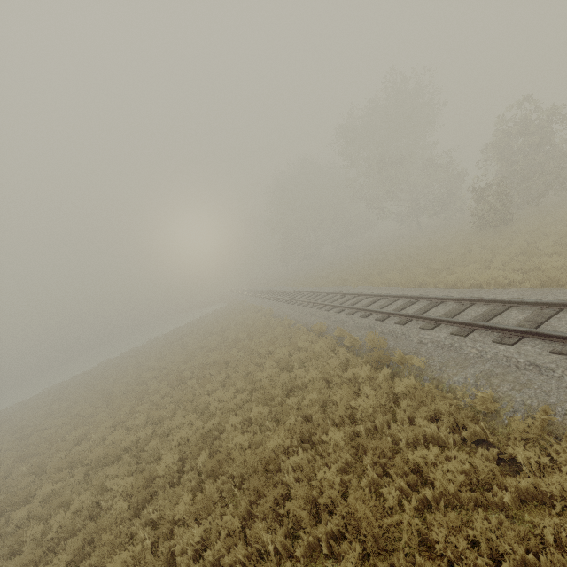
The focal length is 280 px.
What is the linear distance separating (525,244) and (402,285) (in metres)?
5.83

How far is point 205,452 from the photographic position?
797 centimetres

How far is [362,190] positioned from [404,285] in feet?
86.3

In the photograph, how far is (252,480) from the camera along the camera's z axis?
5.98 metres

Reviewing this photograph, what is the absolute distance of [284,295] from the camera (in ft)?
92.1

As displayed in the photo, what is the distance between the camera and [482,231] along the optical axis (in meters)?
20.0

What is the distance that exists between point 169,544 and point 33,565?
3.78 meters

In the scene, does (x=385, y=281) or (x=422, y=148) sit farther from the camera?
(x=422, y=148)

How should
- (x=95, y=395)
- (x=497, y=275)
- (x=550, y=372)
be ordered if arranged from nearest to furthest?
(x=550, y=372) < (x=497, y=275) < (x=95, y=395)

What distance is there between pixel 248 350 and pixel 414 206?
2879cm

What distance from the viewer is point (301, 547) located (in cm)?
469

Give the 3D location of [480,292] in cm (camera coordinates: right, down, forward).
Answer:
(737, 35, 1059)

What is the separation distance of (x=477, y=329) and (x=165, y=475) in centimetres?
955

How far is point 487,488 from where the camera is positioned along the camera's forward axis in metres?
4.61

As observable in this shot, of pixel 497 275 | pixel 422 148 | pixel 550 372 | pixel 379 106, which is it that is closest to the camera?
pixel 550 372

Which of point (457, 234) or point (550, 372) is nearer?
point (550, 372)

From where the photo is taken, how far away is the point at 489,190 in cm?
1998

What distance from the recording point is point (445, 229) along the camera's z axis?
28531 millimetres

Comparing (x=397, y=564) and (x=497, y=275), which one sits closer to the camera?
(x=397, y=564)

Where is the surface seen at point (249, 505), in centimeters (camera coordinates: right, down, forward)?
(-72, 465, 595)
